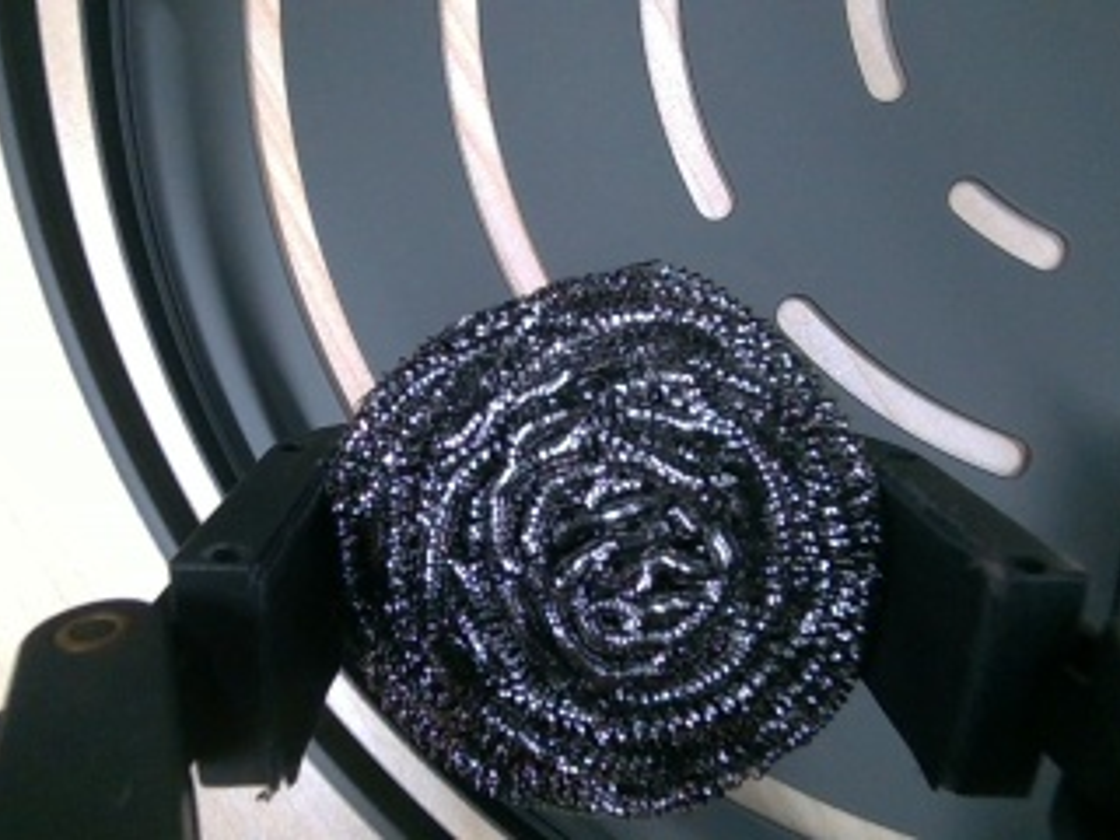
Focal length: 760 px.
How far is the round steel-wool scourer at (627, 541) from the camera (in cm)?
7.9
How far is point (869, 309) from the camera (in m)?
0.151
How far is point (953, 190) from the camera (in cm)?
14.9
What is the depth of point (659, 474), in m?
0.074
